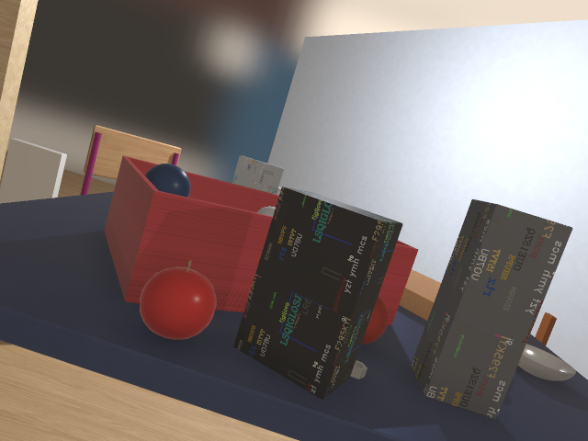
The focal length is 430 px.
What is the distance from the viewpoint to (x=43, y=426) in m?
1.28

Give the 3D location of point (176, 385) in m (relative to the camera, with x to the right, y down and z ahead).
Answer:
(-0.098, 0.138, 0.359)

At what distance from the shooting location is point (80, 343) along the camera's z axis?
362 millimetres

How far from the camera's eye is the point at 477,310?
1.400 feet

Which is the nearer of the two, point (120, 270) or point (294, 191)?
point (294, 191)

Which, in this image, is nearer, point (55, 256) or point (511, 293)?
point (511, 293)

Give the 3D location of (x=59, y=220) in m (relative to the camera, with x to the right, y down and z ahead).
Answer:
(-0.353, -0.001, 0.649)

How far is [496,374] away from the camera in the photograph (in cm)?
43.3

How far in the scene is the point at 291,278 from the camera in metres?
0.39

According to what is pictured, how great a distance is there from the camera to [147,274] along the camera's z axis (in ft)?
1.47

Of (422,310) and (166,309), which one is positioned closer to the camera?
(166,309)

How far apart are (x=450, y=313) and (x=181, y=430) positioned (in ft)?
4.21

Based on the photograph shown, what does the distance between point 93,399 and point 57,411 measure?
0.12 m

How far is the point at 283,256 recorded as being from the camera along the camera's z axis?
1.296 feet

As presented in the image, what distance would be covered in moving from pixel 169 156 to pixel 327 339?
1.97 meters

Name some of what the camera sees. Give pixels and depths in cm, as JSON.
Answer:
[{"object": "box", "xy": [487, 306], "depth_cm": 42.5}, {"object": "bowl", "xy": [545, 360], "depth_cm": 65.4}]

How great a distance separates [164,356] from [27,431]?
3.936ft

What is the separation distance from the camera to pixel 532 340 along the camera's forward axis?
810mm
